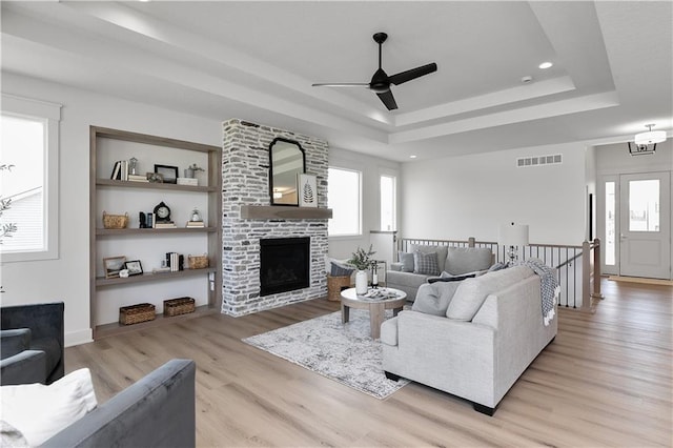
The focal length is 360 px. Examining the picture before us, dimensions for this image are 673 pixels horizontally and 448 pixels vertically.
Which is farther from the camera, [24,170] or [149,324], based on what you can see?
[149,324]

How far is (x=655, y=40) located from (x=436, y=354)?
303 centimetres

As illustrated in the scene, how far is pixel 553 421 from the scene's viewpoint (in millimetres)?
2506

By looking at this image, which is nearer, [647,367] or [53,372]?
[53,372]

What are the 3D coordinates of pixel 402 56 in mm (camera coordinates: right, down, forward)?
(729, -1861, 4020)

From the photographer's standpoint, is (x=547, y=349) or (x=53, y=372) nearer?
(x=53, y=372)

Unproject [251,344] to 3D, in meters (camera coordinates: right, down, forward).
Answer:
(-0.94, 1.34, 4.02)

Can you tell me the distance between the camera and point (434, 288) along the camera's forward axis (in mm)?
3100

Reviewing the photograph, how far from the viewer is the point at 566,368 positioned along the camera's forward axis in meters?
3.38

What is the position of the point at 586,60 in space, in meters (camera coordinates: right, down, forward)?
(2.59, -1.70, 3.76)

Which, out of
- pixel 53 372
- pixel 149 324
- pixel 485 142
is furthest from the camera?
pixel 485 142

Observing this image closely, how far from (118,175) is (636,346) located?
246 inches

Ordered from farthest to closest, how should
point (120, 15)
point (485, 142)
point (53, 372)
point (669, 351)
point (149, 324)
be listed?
point (485, 142) > point (149, 324) > point (669, 351) > point (120, 15) > point (53, 372)

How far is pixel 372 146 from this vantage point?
704 centimetres

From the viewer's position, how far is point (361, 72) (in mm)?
4477

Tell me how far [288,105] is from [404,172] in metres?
4.77

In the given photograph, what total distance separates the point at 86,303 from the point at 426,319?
3793mm

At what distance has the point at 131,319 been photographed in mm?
4508

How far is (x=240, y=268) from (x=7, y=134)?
2968mm

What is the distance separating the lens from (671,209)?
25.4 feet

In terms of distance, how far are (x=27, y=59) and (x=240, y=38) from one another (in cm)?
192

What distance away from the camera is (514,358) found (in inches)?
115

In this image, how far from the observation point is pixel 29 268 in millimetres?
3764
